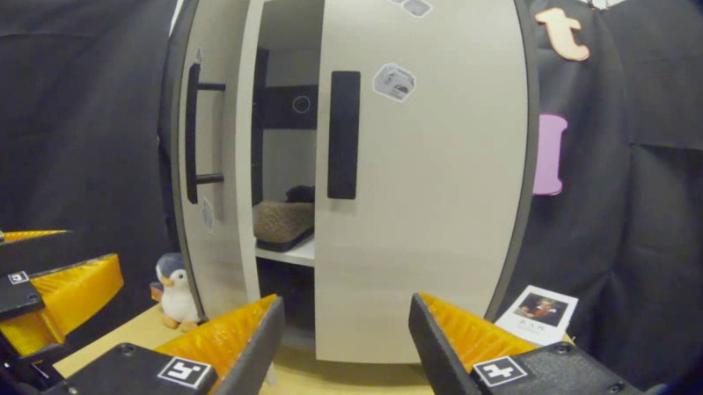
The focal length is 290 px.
point [432, 355] z distance from camera	4.0in
far object the shoe seen at [283, 221] vs point [379, 294]	the shoe seen at [283, 221]
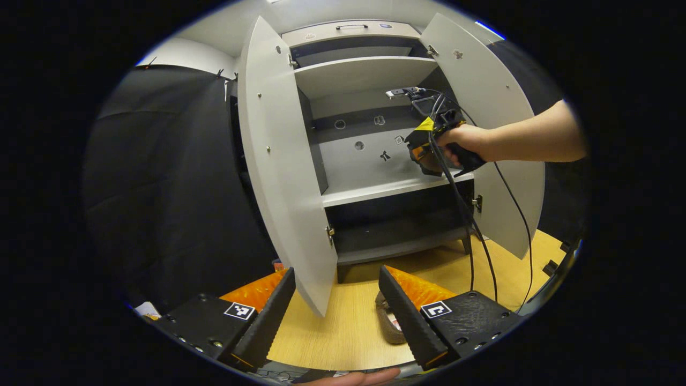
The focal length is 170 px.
the shoe cabinet seen at [370, 177] z distance from camera	23.5in
far object point [283, 258] vs point [483, 201]	point [483, 201]
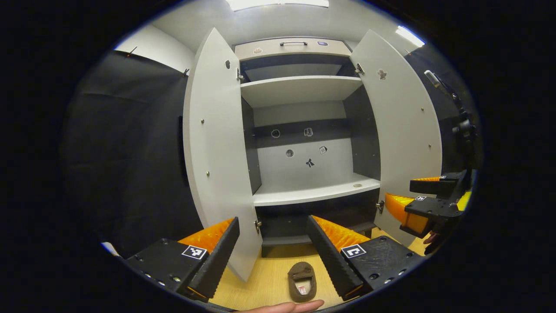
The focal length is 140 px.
the shoe cabinet seen at [304, 191] z distance from camera	16.6in
far object point [292, 138] vs point [385, 115]	point [292, 138]
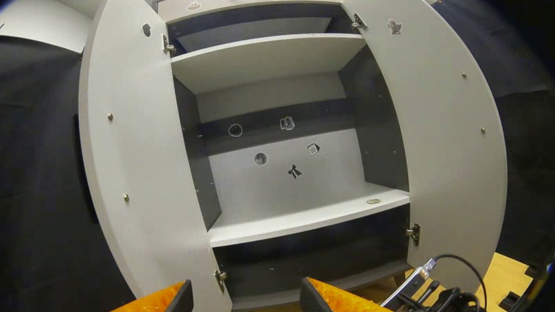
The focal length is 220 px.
the white shelves seen at [309, 215] z distance from camera	16.0in
far object point [144, 275] vs point [206, 177]	point [206, 177]
